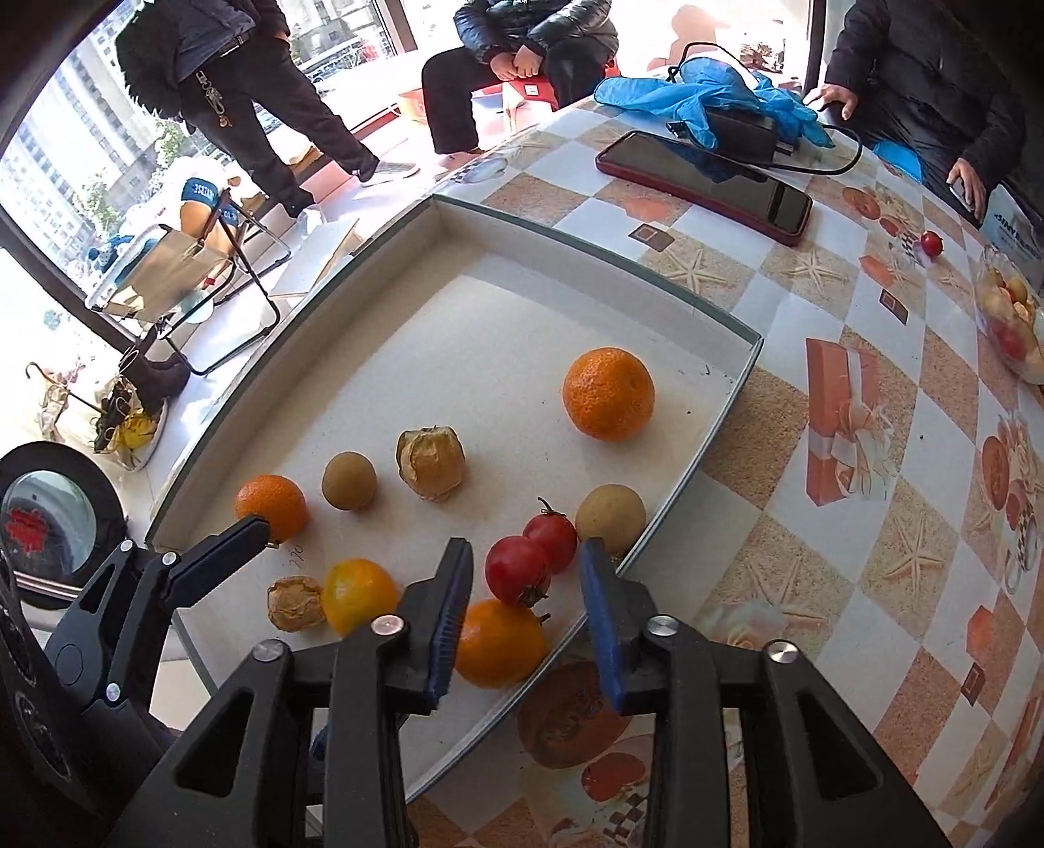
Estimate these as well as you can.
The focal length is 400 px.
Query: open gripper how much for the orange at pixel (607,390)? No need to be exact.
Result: about 4 cm
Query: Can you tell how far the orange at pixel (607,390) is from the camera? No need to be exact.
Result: about 15 cm
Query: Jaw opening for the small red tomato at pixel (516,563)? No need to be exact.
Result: about 2 cm
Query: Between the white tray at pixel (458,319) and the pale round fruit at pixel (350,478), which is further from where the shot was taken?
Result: the white tray
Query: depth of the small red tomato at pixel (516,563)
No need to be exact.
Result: about 12 cm
